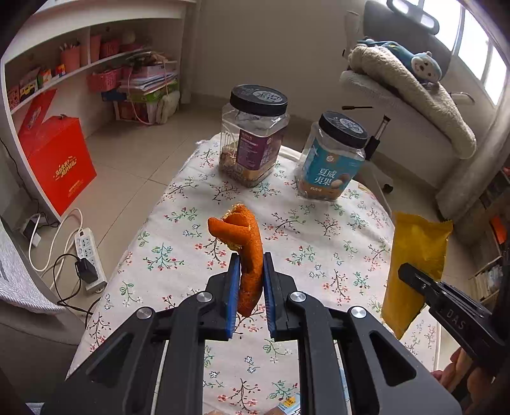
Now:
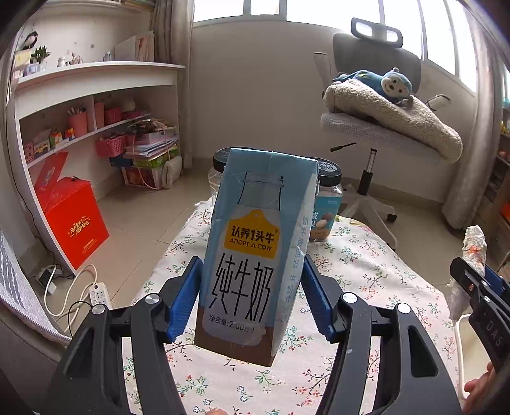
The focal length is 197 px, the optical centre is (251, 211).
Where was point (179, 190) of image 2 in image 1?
[173, 126]
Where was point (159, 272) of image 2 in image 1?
[156, 220]
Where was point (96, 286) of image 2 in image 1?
[81, 233]
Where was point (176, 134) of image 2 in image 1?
[176, 69]
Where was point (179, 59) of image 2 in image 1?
out of view
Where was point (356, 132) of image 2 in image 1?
[376, 98]
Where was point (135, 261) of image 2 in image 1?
[123, 202]
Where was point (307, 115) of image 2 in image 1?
[321, 67]
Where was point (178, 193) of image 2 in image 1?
[172, 129]
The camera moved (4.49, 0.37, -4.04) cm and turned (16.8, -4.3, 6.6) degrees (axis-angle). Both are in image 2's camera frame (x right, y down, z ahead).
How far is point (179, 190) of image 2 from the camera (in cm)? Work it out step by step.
Same point in image 1: (173, 126)
Lens distortion: too large to triangulate
Depth by eye ≈ 111.1 cm
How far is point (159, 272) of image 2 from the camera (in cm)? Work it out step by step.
Same point in image 1: (156, 220)
Lens distortion: too large to triangulate
Depth by eye ≈ 31.8 cm
